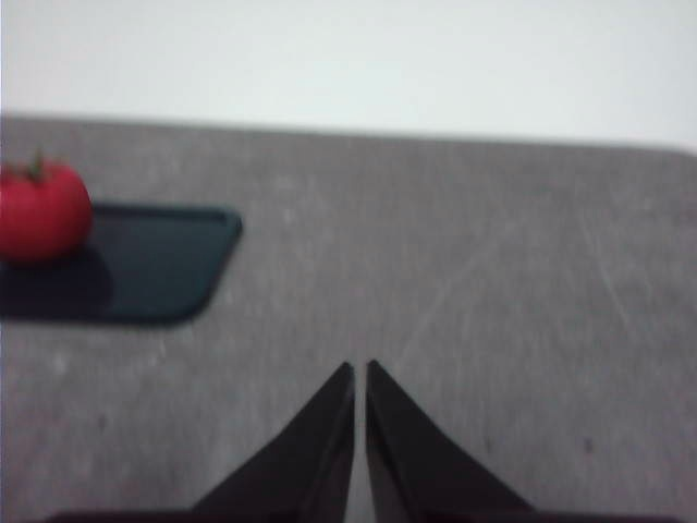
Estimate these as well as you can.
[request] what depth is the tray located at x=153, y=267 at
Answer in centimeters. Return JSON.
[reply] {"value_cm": 37.0}
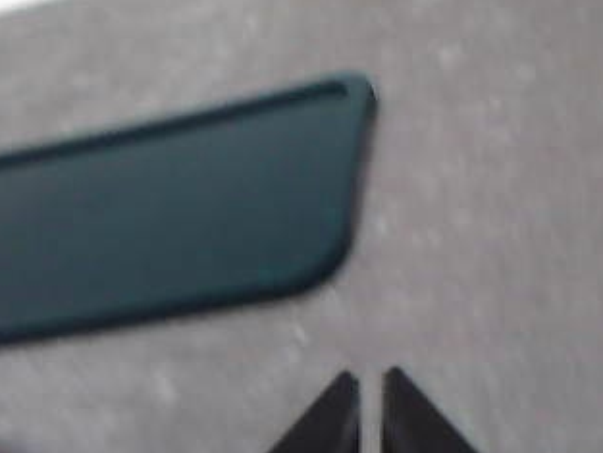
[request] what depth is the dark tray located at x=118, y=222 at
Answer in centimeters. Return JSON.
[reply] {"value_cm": 43.6}
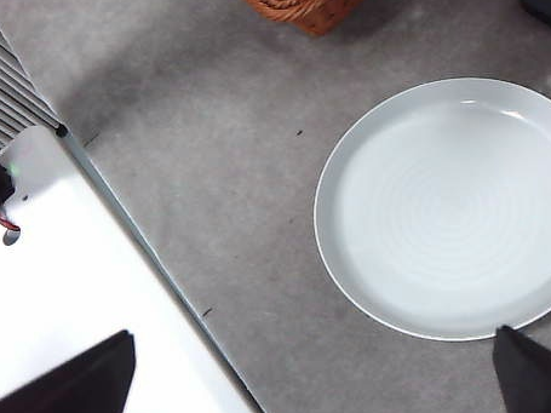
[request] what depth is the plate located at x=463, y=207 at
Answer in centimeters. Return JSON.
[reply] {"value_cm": 36.0}
